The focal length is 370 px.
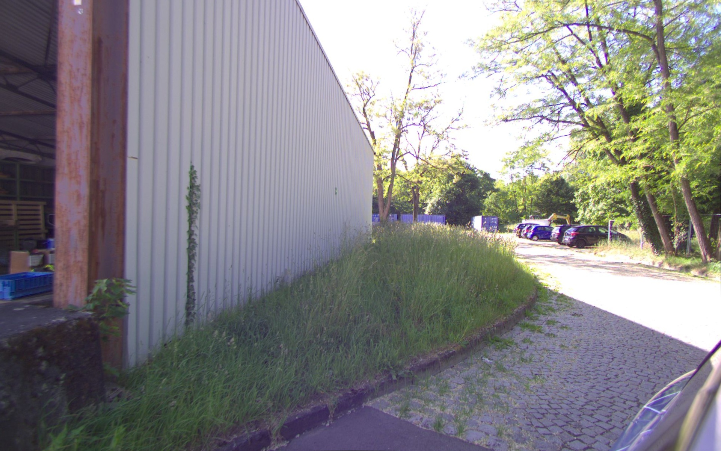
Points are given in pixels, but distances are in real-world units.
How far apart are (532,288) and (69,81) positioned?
330 inches

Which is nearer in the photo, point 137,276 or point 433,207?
point 137,276

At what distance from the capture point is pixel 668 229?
1829 cm

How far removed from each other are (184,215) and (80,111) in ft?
4.44

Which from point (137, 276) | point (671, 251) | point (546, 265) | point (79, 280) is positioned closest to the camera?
point (79, 280)

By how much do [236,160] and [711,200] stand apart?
68.5 ft

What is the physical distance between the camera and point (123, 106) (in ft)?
10.1

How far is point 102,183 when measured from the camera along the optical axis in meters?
2.99

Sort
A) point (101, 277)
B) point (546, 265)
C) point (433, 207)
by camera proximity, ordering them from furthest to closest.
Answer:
point (433, 207), point (546, 265), point (101, 277)

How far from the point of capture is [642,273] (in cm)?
1211

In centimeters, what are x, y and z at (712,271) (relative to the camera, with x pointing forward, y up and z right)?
(1282, -167, 1227)

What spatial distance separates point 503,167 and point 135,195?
75.4 m

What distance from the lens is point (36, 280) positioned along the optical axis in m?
3.03

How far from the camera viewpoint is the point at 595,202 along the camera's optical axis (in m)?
50.1

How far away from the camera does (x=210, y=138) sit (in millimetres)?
4304

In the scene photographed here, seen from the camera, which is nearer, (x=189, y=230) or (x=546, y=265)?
(x=189, y=230)

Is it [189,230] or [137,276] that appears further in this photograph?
[189,230]

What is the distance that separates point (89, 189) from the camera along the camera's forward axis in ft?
9.31

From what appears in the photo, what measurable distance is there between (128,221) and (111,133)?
0.70 meters

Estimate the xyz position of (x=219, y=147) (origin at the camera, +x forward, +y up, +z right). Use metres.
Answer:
(4.44, 0.84, -1.62)

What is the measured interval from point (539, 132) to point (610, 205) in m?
28.3

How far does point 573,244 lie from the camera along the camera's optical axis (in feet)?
93.3

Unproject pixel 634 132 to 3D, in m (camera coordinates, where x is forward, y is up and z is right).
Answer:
(16.25, 3.72, 12.13)
